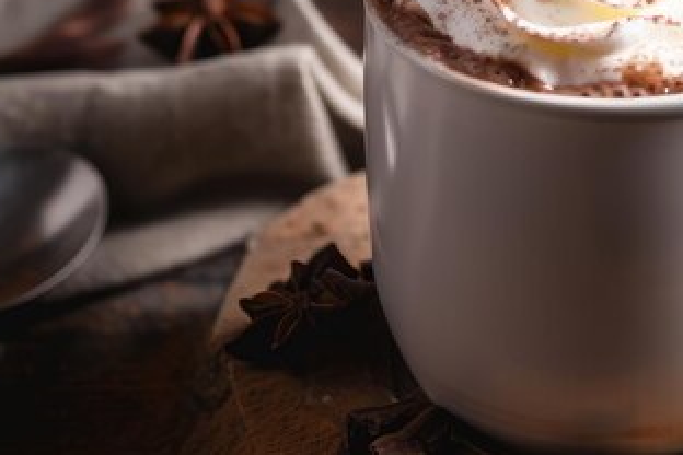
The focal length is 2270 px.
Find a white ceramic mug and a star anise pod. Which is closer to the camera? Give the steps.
White ceramic mug: pixel (638, 235), depth ~ 38.8 cm
Star anise pod: pixel (301, 305), depth ~ 44.5 cm
Compare the depths: 38.8 < 44.5
Answer: white ceramic mug
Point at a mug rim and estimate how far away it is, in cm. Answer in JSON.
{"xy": [638, 106], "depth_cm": 37.6}
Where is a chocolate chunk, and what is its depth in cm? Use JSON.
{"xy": [412, 449], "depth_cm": 40.9}
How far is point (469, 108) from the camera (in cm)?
38.4
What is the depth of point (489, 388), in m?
0.410
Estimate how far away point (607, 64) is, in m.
0.387
